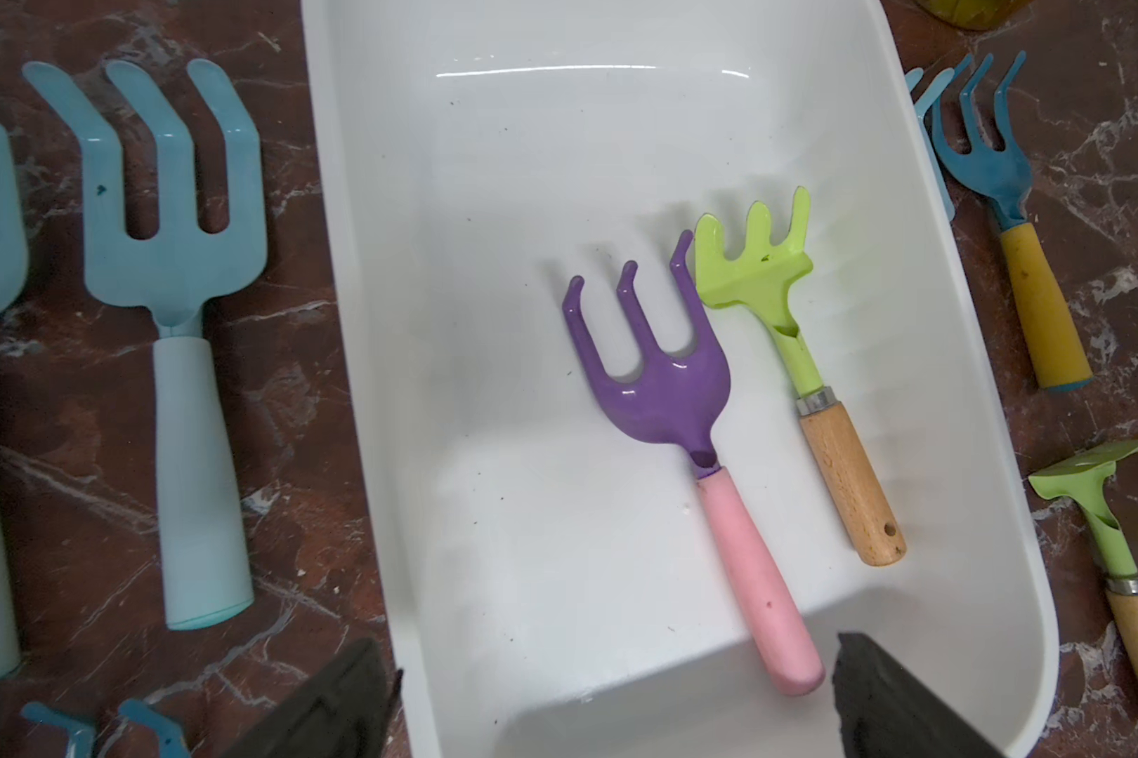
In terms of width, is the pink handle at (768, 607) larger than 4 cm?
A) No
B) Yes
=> A
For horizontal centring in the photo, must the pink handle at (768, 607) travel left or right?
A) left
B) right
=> A
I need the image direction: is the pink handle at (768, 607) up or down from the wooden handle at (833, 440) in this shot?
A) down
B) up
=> A
